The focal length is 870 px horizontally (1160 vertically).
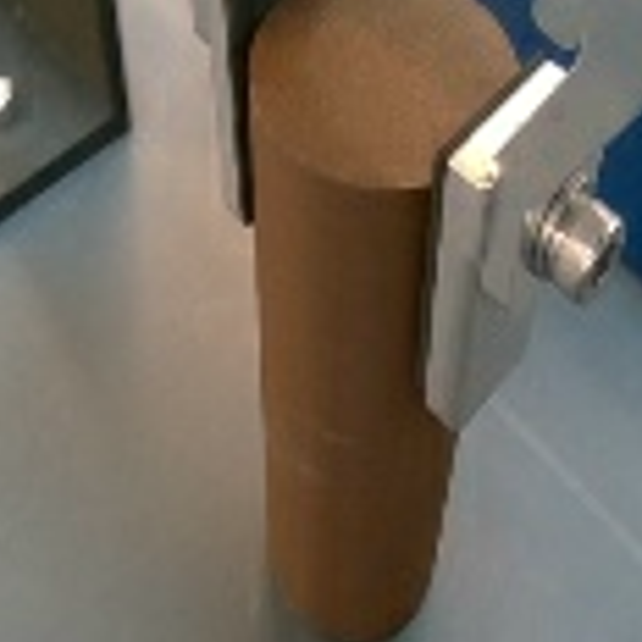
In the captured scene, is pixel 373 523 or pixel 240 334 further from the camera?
pixel 240 334

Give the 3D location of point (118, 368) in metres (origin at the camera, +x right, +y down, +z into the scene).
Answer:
(-0.053, 0.010, 0.227)

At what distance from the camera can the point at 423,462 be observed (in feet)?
0.53

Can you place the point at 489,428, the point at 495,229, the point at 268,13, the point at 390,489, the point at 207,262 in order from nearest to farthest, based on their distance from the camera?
the point at 495,229 < the point at 268,13 < the point at 390,489 < the point at 489,428 < the point at 207,262

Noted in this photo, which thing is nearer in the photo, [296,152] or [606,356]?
[296,152]

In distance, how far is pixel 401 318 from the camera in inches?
5.37

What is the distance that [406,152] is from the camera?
12.4 cm

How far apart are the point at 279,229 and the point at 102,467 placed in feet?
0.33

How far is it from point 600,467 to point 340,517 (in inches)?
3.35

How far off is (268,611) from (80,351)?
76mm

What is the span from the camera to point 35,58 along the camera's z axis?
277 millimetres

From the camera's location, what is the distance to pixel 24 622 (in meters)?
0.19

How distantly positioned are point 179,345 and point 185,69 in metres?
0.09

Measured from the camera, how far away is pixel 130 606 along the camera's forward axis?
0.20 meters

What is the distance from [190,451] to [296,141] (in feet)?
0.34

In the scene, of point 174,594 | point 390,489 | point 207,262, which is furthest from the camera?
point 207,262

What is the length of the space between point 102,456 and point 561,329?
0.414 ft

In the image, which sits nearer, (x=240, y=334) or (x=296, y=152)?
(x=296, y=152)

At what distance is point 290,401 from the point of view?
0.15m

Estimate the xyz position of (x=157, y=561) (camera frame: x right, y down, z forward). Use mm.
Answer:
(-38, 43, 200)

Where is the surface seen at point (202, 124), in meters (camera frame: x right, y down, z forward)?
(-0.037, -0.045, 0.274)

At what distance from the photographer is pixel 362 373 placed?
143 millimetres

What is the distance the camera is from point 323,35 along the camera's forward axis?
0.14 meters
